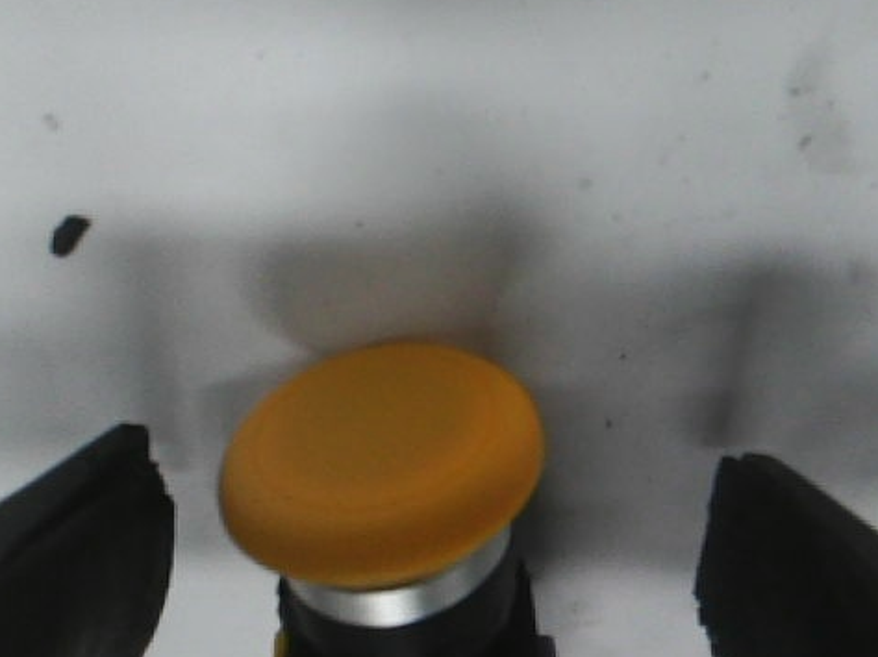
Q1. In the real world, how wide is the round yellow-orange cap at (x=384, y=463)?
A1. 3.7 cm

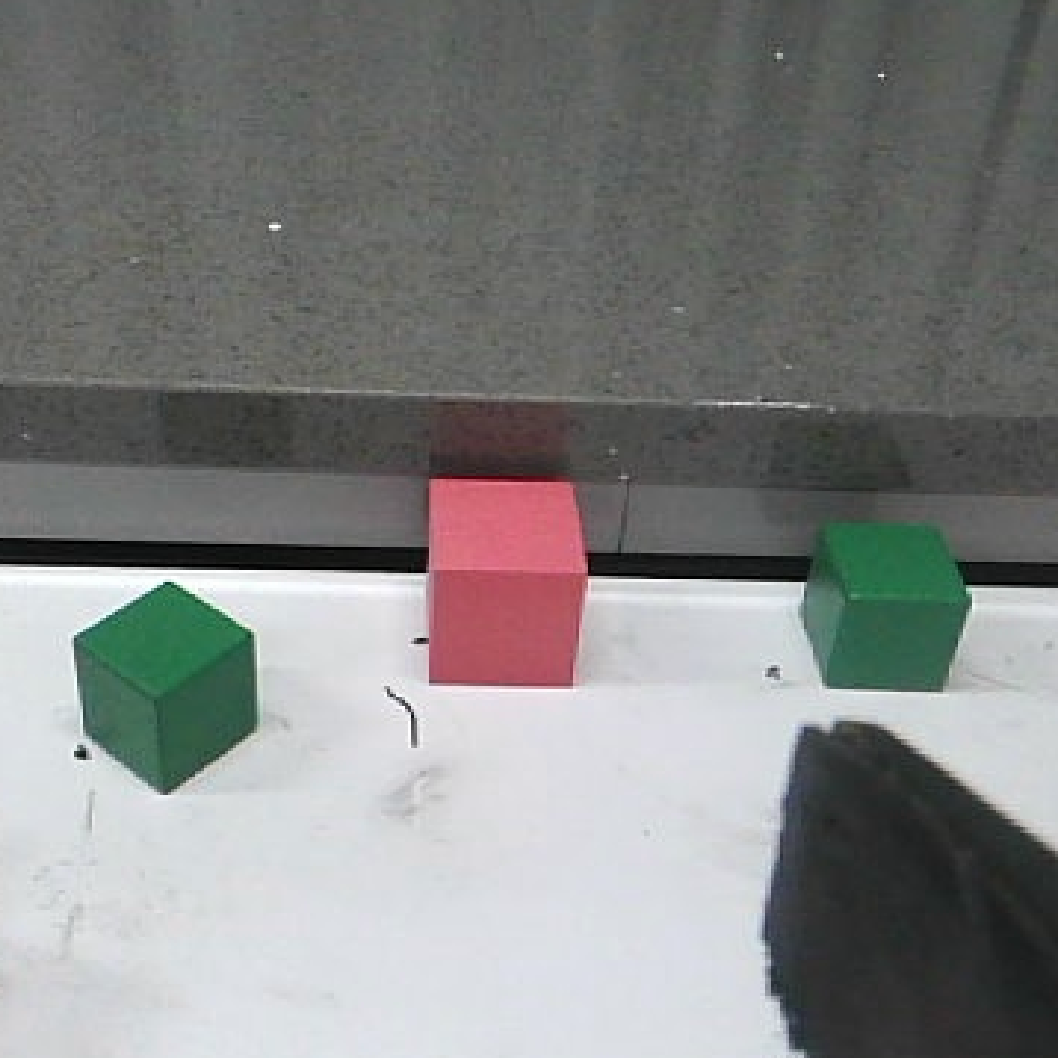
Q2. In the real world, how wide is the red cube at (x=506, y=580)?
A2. 5.9 cm

